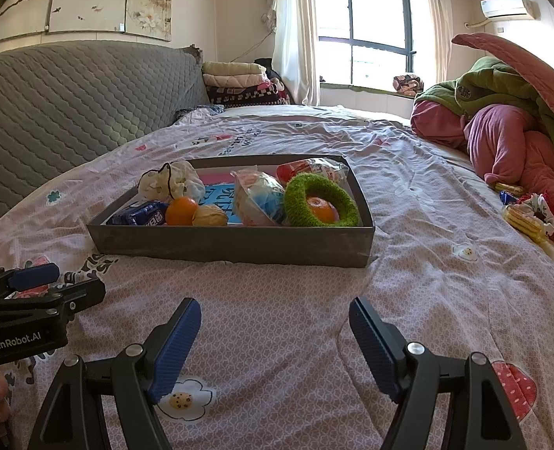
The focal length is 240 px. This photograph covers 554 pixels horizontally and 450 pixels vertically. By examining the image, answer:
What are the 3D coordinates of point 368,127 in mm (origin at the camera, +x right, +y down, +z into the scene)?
(316, -342, 745)

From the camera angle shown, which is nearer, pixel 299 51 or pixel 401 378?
pixel 401 378

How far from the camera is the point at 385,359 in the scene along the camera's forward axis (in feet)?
0.221

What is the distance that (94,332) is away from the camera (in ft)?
0.421

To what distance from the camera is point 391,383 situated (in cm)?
5.9

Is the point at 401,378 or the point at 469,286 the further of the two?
the point at 469,286

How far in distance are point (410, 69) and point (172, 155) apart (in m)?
3.640

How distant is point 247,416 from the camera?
91 millimetres

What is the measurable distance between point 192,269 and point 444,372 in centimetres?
18.5

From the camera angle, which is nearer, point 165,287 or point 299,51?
point 165,287

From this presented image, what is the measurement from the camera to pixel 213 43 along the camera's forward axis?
6.756ft

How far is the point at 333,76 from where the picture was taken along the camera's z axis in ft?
9.283

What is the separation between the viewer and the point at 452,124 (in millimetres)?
634

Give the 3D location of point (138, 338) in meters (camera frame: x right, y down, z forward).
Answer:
(-0.095, 0.076, 0.130)

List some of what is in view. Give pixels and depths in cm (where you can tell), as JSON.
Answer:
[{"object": "dark grey tray", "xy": [232, 243], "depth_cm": 19.4}, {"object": "green ring", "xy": [320, 206]}, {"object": "grey quilted headboard", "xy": [64, 97]}]

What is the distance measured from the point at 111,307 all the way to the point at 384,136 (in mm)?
714

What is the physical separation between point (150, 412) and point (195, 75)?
186.6 cm

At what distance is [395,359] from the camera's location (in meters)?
0.063
